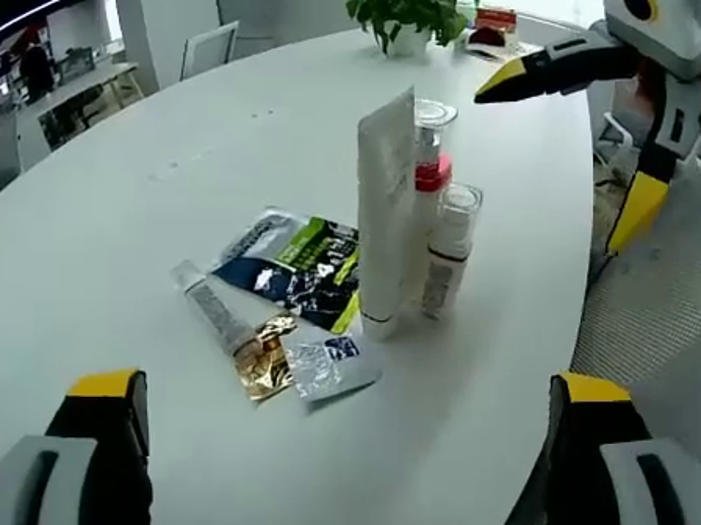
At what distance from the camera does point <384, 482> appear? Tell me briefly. I'd estimate 18.8 cm.
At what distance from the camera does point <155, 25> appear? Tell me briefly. Estimated at 176.2 cm.
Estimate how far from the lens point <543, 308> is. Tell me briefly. Around 27.1 cm.
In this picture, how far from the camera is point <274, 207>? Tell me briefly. 38.5 cm, roughly.
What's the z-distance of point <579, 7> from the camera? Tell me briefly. 127.9 cm.
